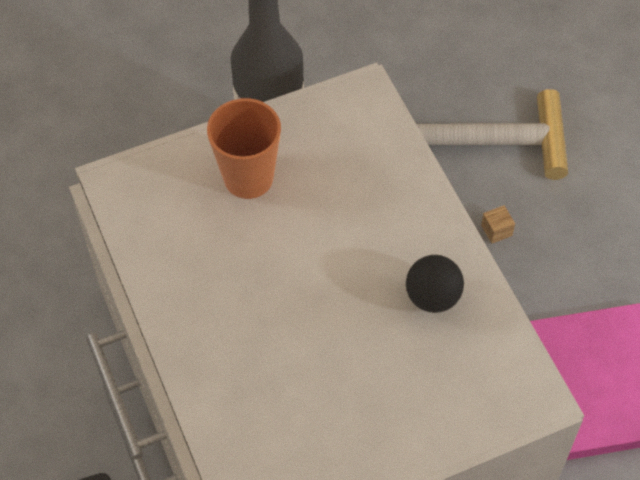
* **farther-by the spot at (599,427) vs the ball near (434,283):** 0.2 m.
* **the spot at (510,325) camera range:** 1.2 m.
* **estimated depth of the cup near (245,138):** 1.3 m.
